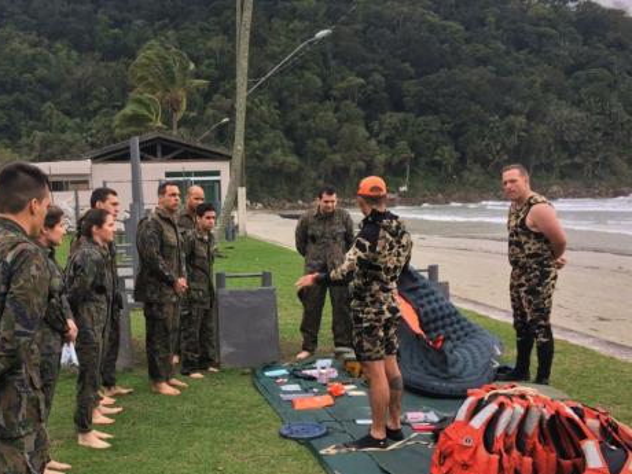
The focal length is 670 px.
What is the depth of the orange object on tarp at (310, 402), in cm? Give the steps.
Endpoints: (291, 404), (334, 401)
Real size ≈ 38.2 cm
Size in pixels = √((334 − 291)² + (404 − 401)²) = 43 px
Distance = focal length × real size / size in pixels = 670 × 38.2 / 43 = 595.2 cm
